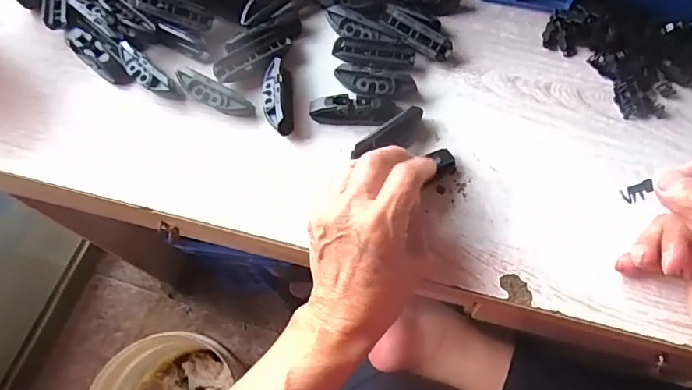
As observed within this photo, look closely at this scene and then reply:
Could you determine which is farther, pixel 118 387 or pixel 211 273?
pixel 211 273

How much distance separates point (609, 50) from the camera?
0.418 m

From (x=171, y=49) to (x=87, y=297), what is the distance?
0.904m

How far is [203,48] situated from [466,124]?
9.55 inches

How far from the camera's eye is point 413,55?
425 mm

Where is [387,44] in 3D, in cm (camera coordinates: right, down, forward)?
(3.8, -13.4, 43.1)

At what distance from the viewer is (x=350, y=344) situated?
0.321 metres

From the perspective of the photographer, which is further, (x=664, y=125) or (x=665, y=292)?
(x=664, y=125)

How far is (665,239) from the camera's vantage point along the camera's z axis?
1.050 ft

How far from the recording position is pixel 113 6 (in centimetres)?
44.5

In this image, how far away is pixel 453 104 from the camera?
0.422 m

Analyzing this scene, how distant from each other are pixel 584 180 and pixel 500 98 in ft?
0.332

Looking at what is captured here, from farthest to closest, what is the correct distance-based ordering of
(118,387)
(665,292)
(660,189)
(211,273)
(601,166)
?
(211,273)
(118,387)
(601,166)
(665,292)
(660,189)

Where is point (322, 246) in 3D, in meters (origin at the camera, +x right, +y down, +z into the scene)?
(-0.016, 0.035, 0.332)

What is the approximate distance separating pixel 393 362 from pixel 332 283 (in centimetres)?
22.2

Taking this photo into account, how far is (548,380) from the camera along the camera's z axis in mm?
519

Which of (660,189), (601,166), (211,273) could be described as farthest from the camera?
(211,273)

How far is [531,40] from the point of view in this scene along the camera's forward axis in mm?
440

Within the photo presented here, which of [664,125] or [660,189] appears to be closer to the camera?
[660,189]

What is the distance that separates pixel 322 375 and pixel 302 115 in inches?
8.55

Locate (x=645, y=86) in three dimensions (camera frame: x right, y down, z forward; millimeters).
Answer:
(264, -95, 407)

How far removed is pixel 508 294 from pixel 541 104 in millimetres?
174

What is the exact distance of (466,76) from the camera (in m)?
0.431
